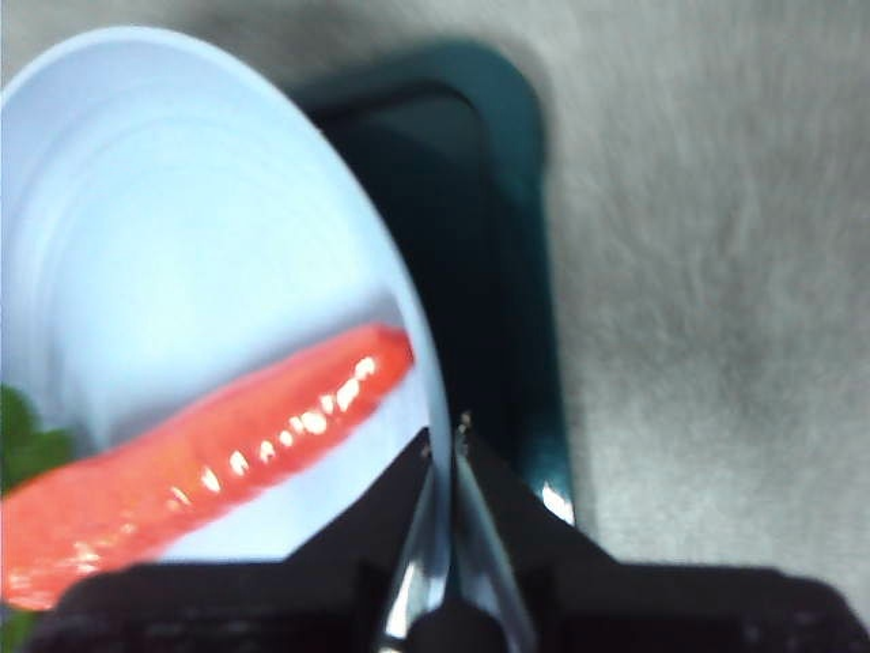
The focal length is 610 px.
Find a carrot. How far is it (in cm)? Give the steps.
Location: (101, 513)
Edge pixels: (177, 414), (226, 510)
Apparent size = sqrt((226 - 177)**2 + (510 - 414)**2) = 108 px
Physical size ~ 2.7 cm
Distance = focal length * physical size / apparent size = 610 * 2.7 / 108 = 15.2 cm
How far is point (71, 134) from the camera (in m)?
0.174
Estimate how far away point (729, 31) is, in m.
0.130
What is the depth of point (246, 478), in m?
0.151
